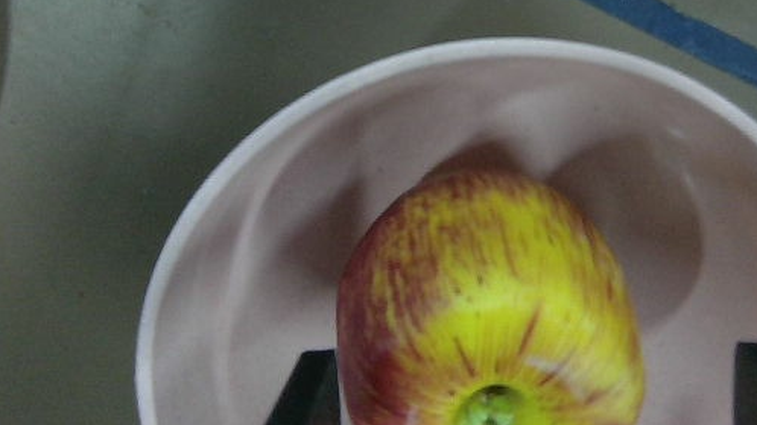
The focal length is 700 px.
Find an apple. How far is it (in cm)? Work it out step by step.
Position in the image: (491, 352)
Edge pixels: (336, 324), (636, 324)
Span in the image = 636 - 336 = 300 px
Actual span ~ 6.6 cm
Distance from the camera = focal length * actual span / span in the image = 700 * 6.6 / 300 = 15.4 cm
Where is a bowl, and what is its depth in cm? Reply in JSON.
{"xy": [721, 231], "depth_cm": 18.4}
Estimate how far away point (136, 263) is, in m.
0.208
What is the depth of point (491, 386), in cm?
14.5
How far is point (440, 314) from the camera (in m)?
0.141
